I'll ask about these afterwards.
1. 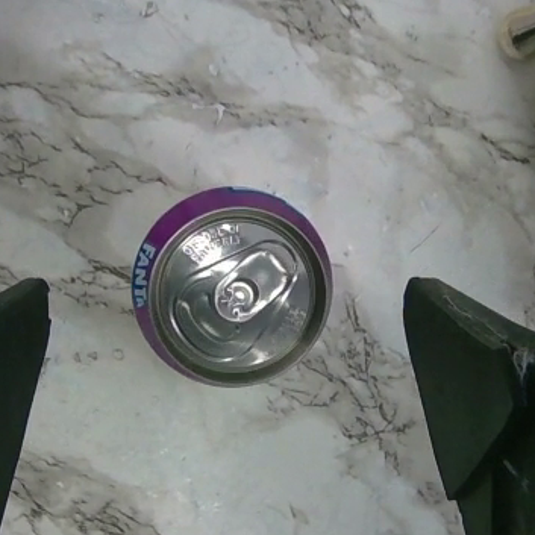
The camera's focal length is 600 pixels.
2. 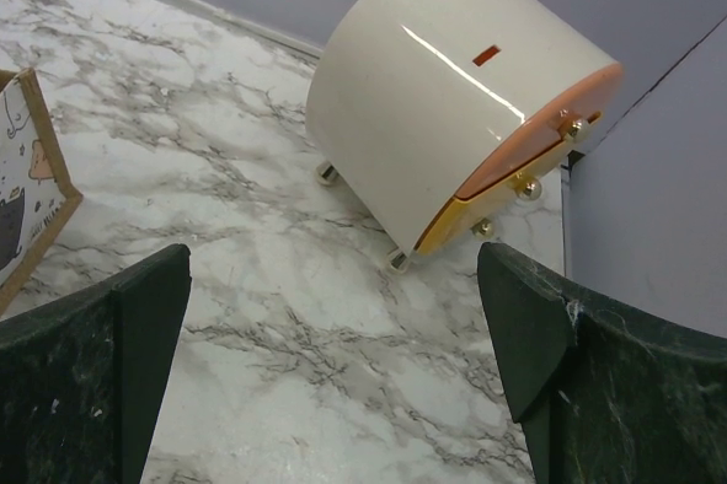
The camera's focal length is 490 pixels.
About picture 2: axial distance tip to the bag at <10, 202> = 13.9 cm
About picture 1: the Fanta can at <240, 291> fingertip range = 3.0 cm
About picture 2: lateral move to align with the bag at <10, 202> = left: 24.3 cm
